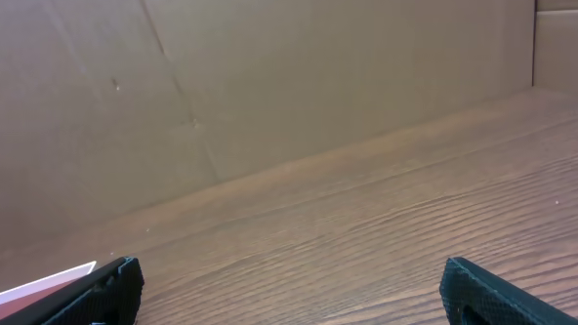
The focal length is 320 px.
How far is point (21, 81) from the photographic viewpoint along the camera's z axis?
20.85 inches

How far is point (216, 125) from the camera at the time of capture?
0.598 metres

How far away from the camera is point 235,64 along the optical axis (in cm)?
55.9

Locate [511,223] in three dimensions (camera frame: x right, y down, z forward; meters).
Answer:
(0.235, 0.065, 0.334)

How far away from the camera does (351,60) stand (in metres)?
0.578

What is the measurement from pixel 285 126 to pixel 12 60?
47.3cm

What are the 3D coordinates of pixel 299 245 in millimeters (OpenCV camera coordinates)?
(13, 105, 402)

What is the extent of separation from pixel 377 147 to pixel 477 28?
287mm

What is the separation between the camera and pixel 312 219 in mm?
443

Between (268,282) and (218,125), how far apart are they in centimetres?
33.5

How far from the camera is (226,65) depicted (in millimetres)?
558

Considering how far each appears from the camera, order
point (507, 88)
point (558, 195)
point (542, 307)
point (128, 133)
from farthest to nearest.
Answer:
point (507, 88)
point (128, 133)
point (558, 195)
point (542, 307)

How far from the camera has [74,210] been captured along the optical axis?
0.631m

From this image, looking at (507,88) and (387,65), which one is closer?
(387,65)

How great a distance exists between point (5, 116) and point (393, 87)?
27.77 inches

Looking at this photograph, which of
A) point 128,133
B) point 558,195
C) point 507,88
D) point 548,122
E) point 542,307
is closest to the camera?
point 542,307

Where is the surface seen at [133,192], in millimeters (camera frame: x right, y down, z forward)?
(-312, 61, 632)

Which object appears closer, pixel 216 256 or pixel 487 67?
pixel 216 256

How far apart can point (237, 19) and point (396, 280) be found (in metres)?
0.462

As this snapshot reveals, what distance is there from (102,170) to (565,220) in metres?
0.704

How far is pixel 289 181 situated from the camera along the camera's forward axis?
0.567 meters

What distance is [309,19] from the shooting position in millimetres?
543

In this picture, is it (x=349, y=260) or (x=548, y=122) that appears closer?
(x=349, y=260)
